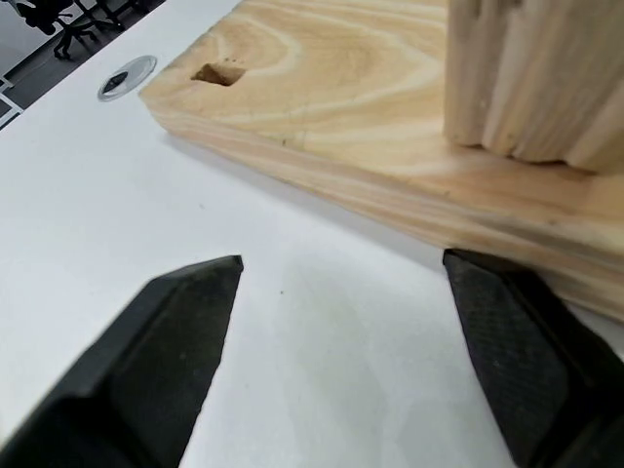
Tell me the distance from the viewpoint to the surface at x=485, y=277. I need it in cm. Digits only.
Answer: 6.9
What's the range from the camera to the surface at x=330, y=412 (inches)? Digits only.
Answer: 3.8
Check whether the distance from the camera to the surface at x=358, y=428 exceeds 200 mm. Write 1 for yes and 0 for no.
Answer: 0
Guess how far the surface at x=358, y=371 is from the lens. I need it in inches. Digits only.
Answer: 3.9
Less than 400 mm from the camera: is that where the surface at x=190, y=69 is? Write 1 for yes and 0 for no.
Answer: 1
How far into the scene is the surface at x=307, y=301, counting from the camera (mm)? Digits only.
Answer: 117
